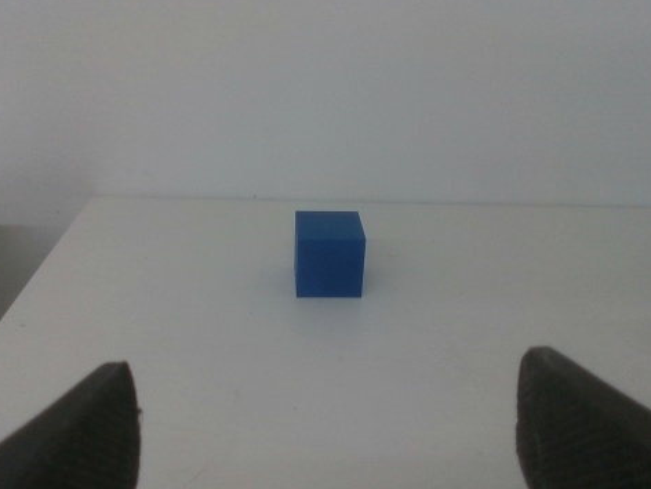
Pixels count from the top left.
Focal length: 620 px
The small matte dark blue cube within 20 cm of the fingers' ends? True or false?
false
